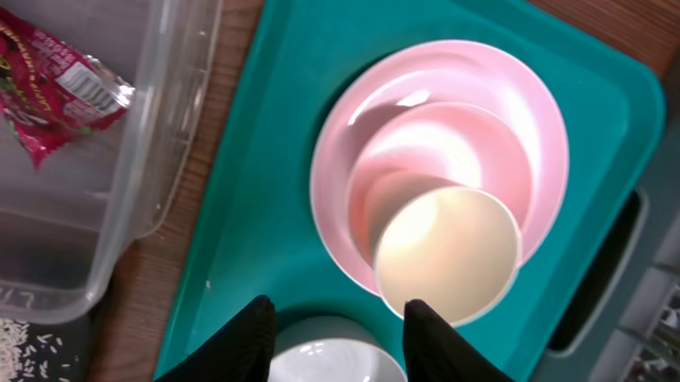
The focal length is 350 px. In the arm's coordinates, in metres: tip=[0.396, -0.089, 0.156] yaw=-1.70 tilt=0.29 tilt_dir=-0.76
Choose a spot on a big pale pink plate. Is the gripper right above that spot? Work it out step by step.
Big pale pink plate: pixel (444, 70)
Going straight down, the gripper lands at: (300, 191)
Offset right in the image ≈ 0.095 m
Offset up in the image ≈ 0.084 m
Image right, in the arm's axes = (cos(yaw), sin(yaw)) = (cos(-1.70), sin(-1.70)) = (-0.129, -0.992)
Image up, in the arm's axes = (-sin(yaw), cos(yaw)) = (0.992, -0.129)
Move = offset right * image right + offset up * image up = 0.095 * (-0.129, -0.992) + 0.084 * (0.992, -0.129) = (0.071, -0.105) m
New position = tip + move = (0.396, -0.089) + (0.071, -0.105) = (0.467, -0.194) m
Distance to move = sqrt(0.071^2 + (-0.105)^2) = 0.127 m
Lined up (within 0.02 m)? 0.127 >= 0.02, so no
